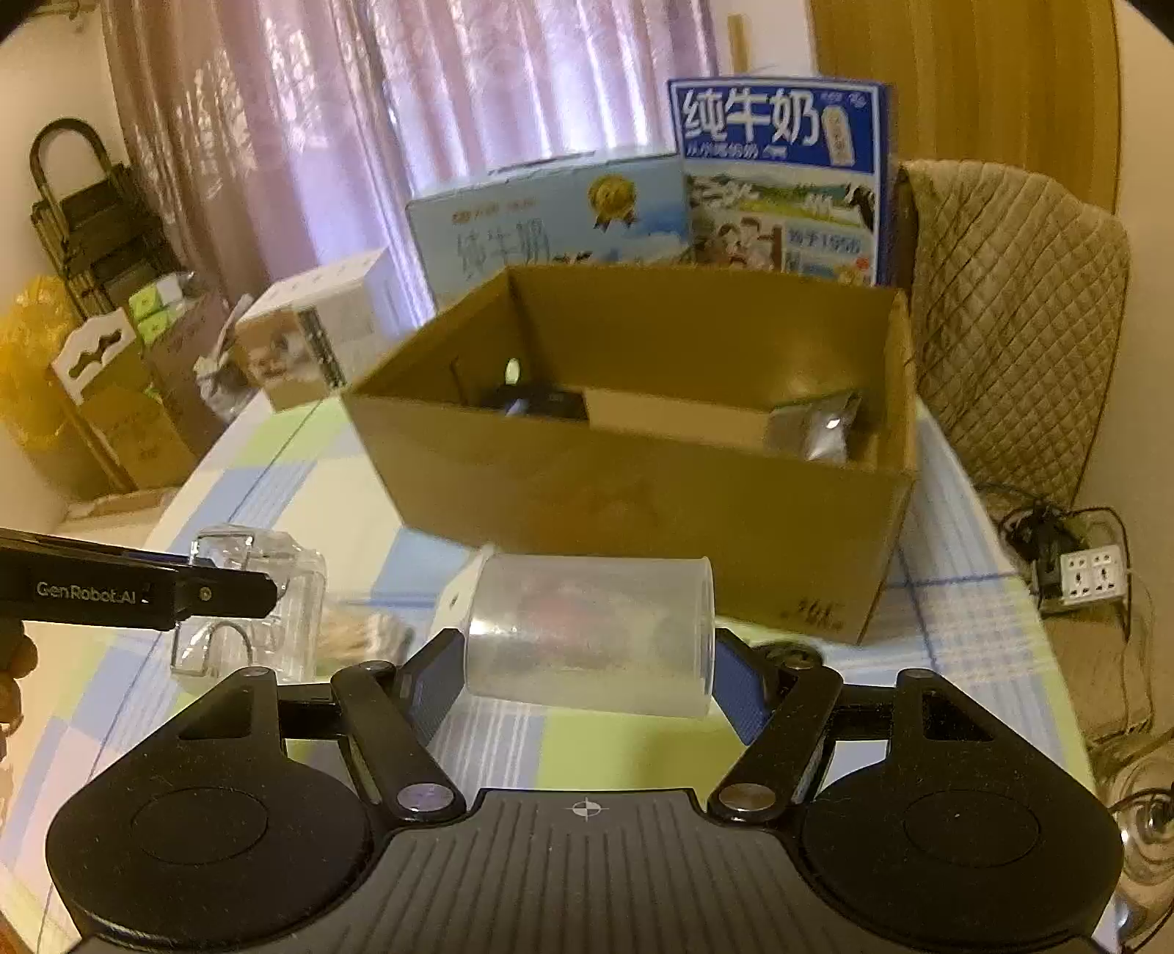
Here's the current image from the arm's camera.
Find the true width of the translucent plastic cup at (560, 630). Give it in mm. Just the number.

42

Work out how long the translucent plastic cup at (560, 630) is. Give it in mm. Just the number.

64

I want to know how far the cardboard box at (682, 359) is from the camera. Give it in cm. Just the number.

45.0

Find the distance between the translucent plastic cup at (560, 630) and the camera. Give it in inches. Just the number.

5.4

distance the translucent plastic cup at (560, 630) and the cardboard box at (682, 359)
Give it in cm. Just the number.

36.2

